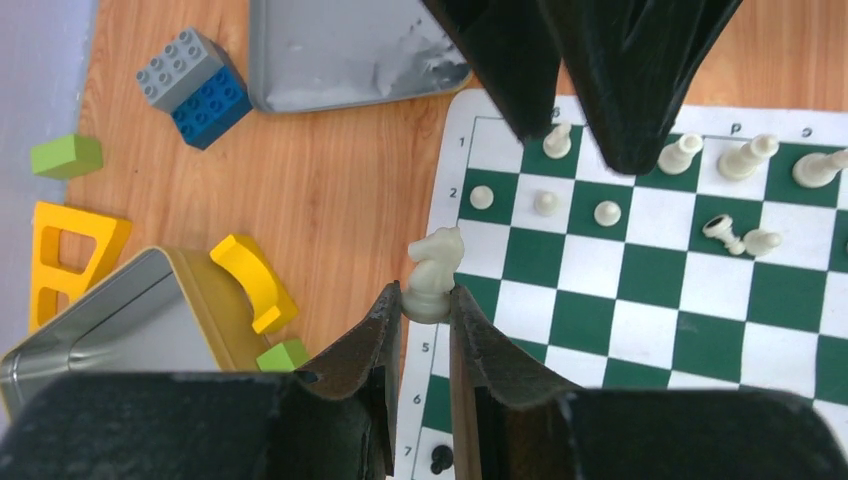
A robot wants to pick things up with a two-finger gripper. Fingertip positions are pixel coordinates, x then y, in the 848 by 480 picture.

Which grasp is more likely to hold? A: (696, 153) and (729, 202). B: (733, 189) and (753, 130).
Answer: B

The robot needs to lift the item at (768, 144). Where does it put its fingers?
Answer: [[722, 137], [761, 183]]

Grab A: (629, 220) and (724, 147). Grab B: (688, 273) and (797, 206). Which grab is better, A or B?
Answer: B

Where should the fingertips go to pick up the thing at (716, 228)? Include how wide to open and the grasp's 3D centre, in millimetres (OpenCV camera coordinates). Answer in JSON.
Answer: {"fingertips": [[678, 263], [795, 208]], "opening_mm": 72, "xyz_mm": [183, -5, 258]}

